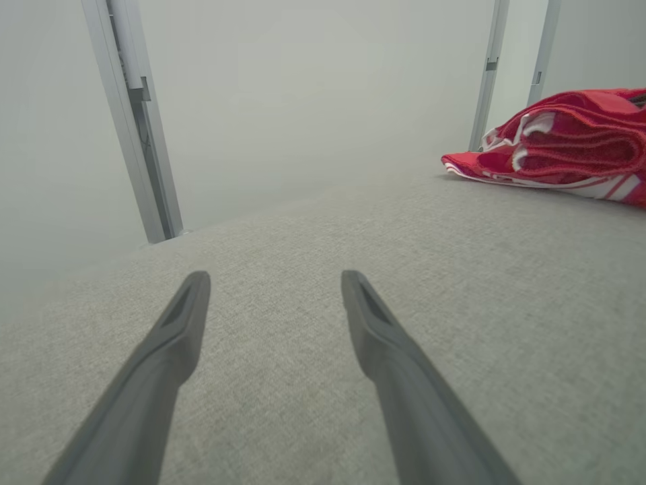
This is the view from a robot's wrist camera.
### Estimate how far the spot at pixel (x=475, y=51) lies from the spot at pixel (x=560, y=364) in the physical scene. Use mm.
Close to 1068 mm.

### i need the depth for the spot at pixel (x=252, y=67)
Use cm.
The camera is 58.3 cm from the spot at pixel (x=252, y=67).

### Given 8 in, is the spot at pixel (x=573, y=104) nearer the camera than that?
Nope.

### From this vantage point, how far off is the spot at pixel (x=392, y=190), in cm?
Its depth is about 36.5 cm.

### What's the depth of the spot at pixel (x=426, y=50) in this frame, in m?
That's 0.854 m.

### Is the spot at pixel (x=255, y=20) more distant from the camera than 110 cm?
Nope.

